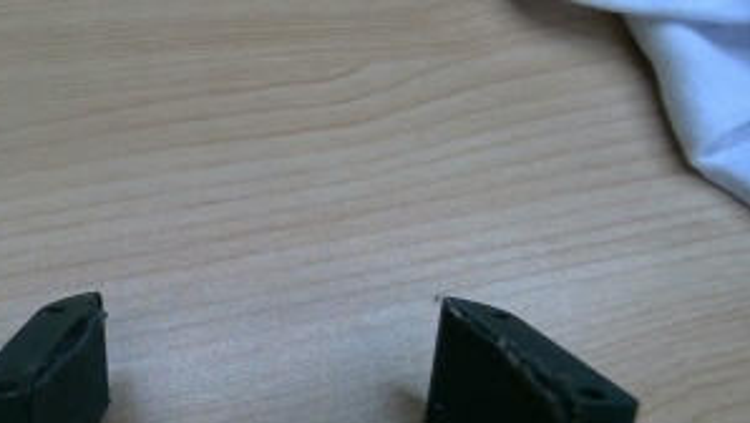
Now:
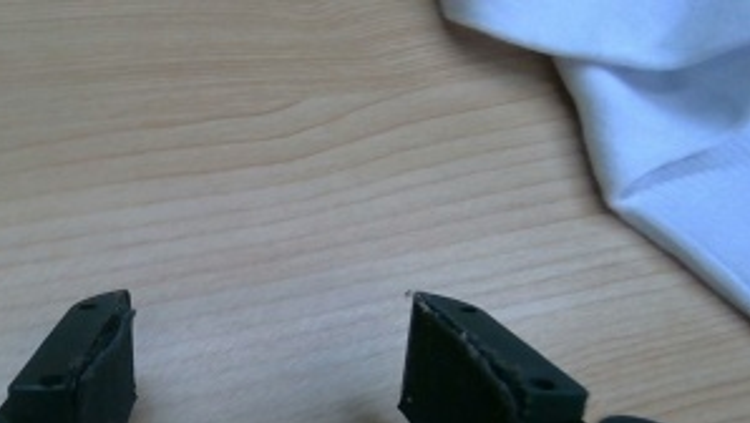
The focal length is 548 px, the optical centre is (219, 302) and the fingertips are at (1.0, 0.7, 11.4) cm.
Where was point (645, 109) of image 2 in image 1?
[731, 64]
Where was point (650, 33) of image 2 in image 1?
out of view
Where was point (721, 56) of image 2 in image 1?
out of view
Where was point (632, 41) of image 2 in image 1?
out of view
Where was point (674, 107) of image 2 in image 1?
out of view
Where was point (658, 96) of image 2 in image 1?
[743, 52]
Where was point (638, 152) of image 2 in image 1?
[723, 107]
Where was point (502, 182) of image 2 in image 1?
[573, 143]
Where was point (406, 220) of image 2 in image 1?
[474, 180]
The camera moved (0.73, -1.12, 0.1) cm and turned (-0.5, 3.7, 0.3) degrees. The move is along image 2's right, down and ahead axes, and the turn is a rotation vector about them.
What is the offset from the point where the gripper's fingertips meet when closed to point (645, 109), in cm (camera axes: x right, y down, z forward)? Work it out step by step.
Same point in image 1: (731, 64)
Lens distortion: small
Corrected for the turn = (731, 64) rotated by (0.5, -3.7, -0.3) degrees = (669, 69)
Parallax in y = 69 - 109 = -40 px
Pixels from centre = 69 - 302 = -233 px
Depth = (focal length × move down - pixels from centre × move ahead) / parallax = (548 × (-1.12) - (-233) × 0.1) / (-40) = (-613.76 - (-23.3)) / (-40) = -590.46 / (-40) = 14.8 cm
Right of the camera = (x - centre x) × depth / focal length = (645 - 219) × 14.8 / 548 = 11.5 cm
Down from the camera = (y - centre y) × depth / focal length = (109 - 302) × 14.8 / 548 = -5.2 cm
From the fingertips = (right, down, depth) - fingertips = (11.5, -5.2, 14.8) - (1.0, 0.7, 11.4) = (10.5, -5.9, 3.4) cm
Would the fingertips close on that exact spot? no
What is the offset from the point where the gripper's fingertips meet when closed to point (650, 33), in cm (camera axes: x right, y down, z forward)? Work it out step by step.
Same point in image 1: out of view, so can't triangulate
Estimated depth ≈ 15.2 cm
Right of the camera ≈ 12.1 cm
Down from the camera ≈ -7.5 cm
From the fingertips = (right, down, depth) - fingertips = (12.1, -7.5, 15.2) - (1.0, 0.7, 11.4) = (11.1, -8.2, 3.8) cm
Would the fingertips close on that exact spot? no
